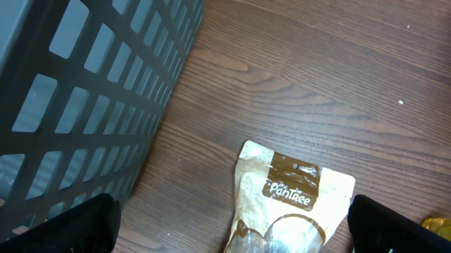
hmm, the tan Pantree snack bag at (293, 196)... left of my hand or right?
Right

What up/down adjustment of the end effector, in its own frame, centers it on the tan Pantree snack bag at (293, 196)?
Down by 5.5 in

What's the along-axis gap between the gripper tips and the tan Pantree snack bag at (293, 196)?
~6.2 in

